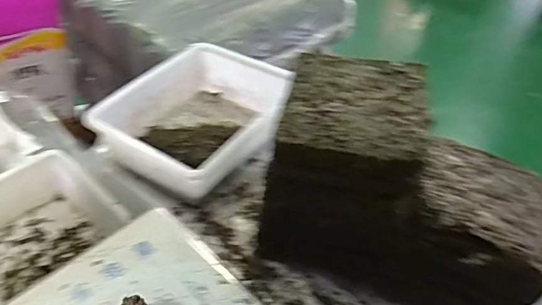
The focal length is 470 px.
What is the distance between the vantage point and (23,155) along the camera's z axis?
1.039 m

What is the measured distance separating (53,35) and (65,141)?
629 mm

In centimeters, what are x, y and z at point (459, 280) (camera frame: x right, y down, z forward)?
(24.5, 16.9, 65.9)

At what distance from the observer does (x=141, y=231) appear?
2.079 feet

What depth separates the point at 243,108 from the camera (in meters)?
1.025

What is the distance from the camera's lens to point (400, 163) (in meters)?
0.562

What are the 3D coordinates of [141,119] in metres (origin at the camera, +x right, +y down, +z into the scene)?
(-0.265, -0.067, 0.924)

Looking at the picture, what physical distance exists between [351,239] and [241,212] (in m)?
0.210

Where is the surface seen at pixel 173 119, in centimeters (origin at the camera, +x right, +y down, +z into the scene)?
(-21.0, -7.0, 98.1)

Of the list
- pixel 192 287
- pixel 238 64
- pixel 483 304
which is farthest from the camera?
pixel 238 64

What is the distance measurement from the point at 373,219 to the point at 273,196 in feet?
0.455

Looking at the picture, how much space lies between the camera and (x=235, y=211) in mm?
831

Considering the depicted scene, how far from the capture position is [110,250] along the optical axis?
60.0 cm

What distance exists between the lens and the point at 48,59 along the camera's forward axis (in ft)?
5.305

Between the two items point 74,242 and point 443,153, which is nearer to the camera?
point 443,153

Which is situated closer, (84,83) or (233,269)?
(233,269)

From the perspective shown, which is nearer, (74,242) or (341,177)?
(341,177)

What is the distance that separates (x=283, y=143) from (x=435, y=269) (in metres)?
0.281

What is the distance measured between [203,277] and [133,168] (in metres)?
0.331

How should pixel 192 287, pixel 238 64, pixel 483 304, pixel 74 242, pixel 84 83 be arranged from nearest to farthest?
pixel 192 287, pixel 483 304, pixel 74 242, pixel 238 64, pixel 84 83

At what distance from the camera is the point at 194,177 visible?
0.743 metres

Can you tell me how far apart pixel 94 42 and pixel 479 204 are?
1435mm

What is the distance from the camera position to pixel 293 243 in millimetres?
742
